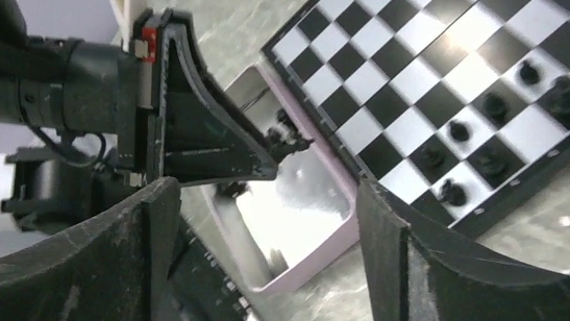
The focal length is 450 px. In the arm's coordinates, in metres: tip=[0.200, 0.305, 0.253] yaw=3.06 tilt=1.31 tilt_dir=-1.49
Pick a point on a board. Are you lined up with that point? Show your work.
Board: pixel (512, 21)
Where the gripper would land if lowered straight down: (446, 258)
Error right in the image ~ 0.076 m
Error up in the image ~ 0.175 m
Image right, in the arm's axes = (cos(yaw), sin(yaw)) = (cos(3.06), sin(3.06)) = (-0.997, 0.082)
Image up, in the arm's axes = (-sin(yaw), cos(yaw)) = (-0.082, -0.997)
Move = error right * image right + error up * image up = 0.076 * (-0.997, 0.082) + 0.175 * (-0.082, -0.997) = (-0.090, -0.168) m
Target = tip + move = (0.200, 0.305) + (-0.090, -0.168) = (0.110, 0.137) m
Length of the move = sqrt((-0.090)**2 + (-0.168)**2) = 0.191 m
Lined up (within 0.02 m)? 0.191 >= 0.02, so no
